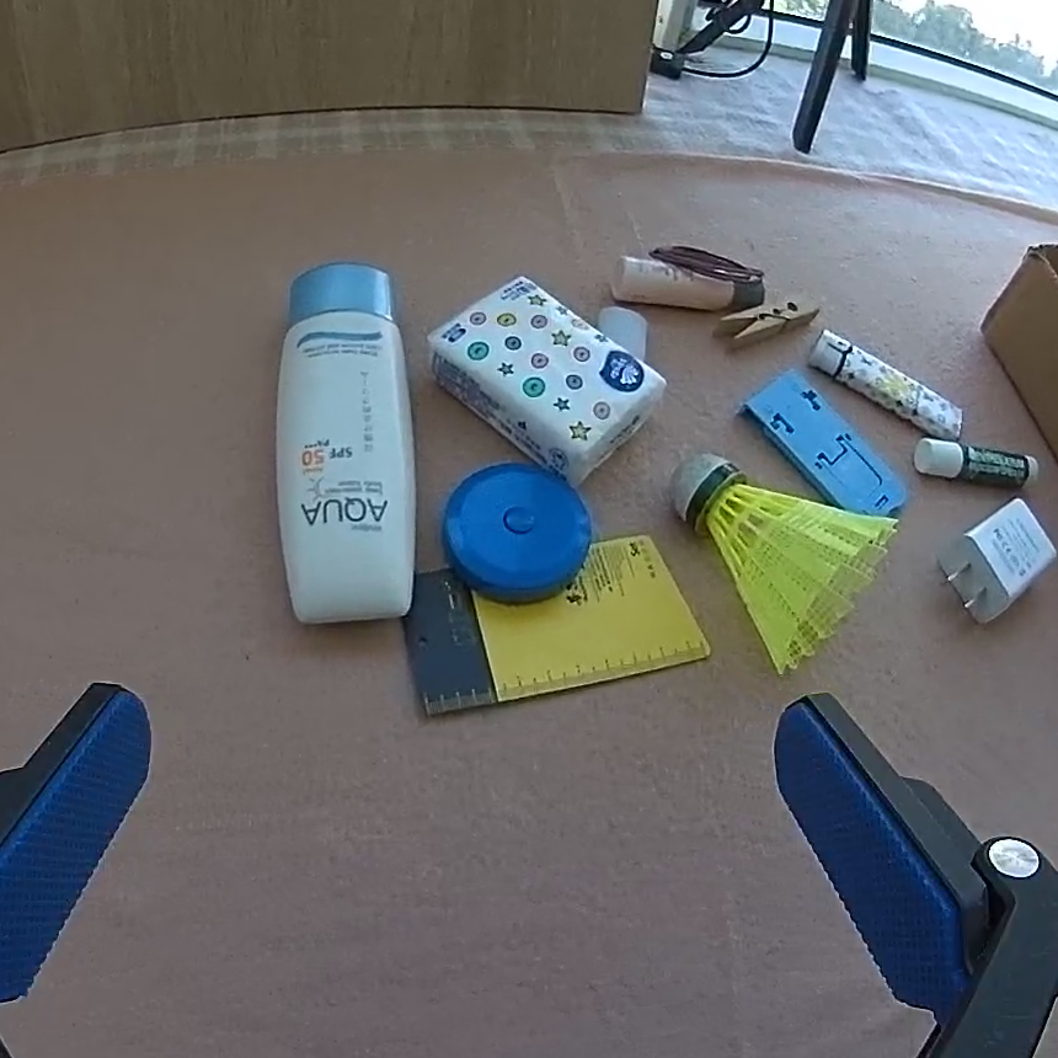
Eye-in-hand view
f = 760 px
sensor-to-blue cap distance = 25.0 cm.
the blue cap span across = 5.0 cm.
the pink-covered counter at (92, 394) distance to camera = 28.5 cm.
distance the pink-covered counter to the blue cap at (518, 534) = 18.3 cm.
